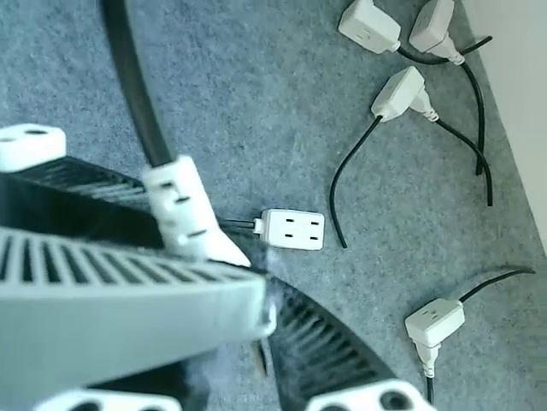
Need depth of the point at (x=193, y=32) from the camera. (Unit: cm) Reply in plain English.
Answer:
Looks like 32.3 cm.
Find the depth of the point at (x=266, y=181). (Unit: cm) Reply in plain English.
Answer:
Depth: 33.5 cm.
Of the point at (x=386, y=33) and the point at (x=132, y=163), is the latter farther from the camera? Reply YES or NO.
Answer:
NO
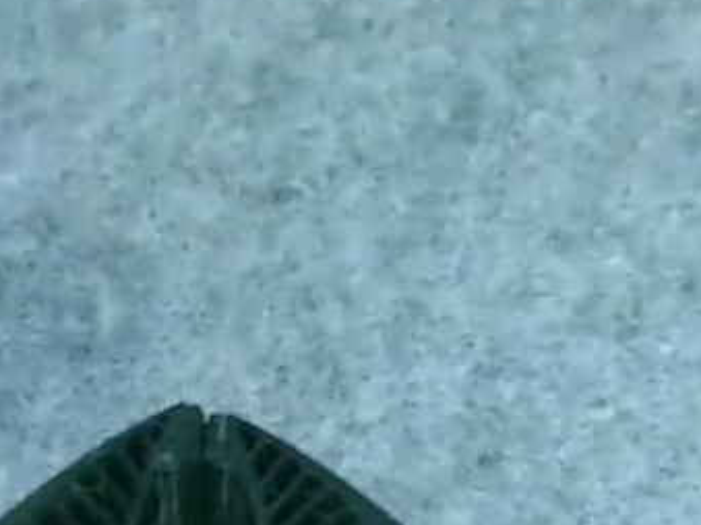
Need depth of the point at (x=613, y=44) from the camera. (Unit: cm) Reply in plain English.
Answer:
Looks like 14.4 cm.
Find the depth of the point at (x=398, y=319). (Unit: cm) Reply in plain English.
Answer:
Depth: 14.9 cm.
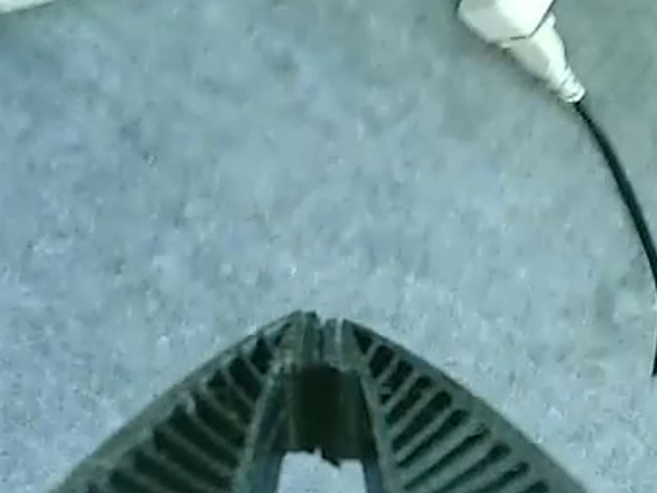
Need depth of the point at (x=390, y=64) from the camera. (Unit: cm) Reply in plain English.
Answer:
Looks like 32.5 cm.
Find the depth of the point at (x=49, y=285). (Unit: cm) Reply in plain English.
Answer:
Depth: 29.5 cm.
